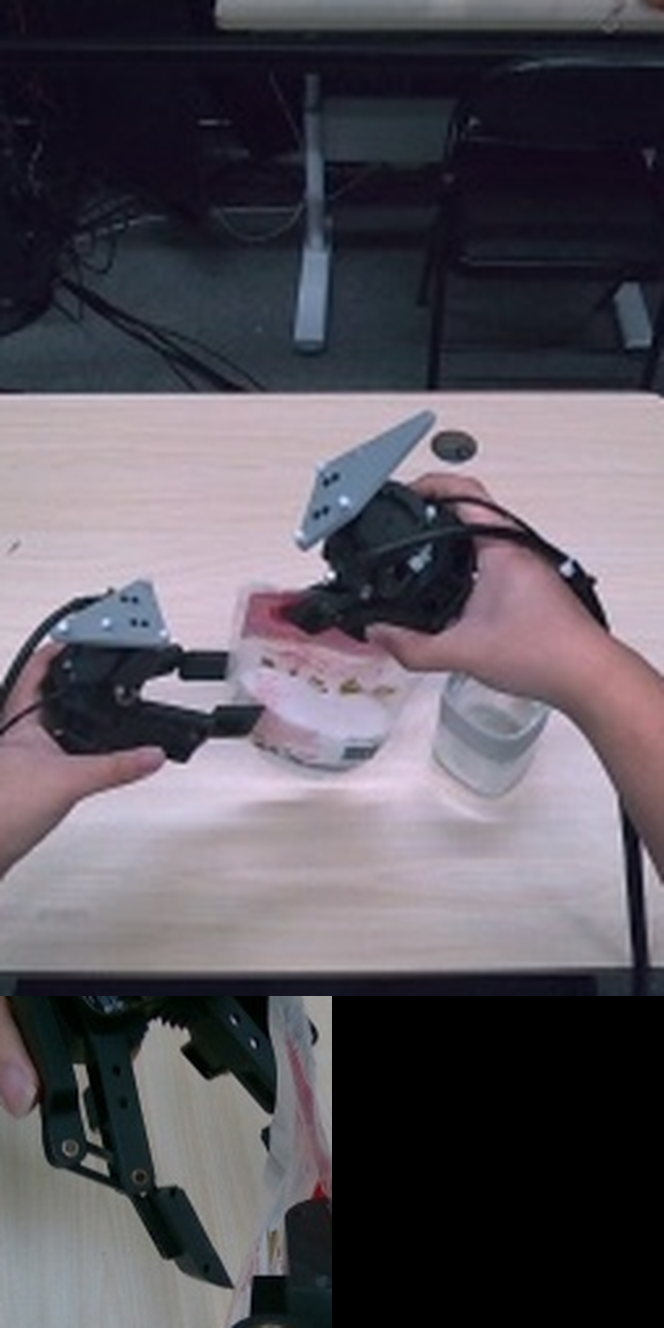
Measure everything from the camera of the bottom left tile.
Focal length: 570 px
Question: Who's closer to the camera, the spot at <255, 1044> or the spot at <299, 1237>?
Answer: the spot at <299, 1237>

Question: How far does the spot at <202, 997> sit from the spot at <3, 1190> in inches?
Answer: 8.8 inches

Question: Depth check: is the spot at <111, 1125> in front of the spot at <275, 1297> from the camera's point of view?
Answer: nope

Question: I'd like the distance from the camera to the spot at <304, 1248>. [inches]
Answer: 3.4 inches

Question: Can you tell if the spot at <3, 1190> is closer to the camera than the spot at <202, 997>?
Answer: nope

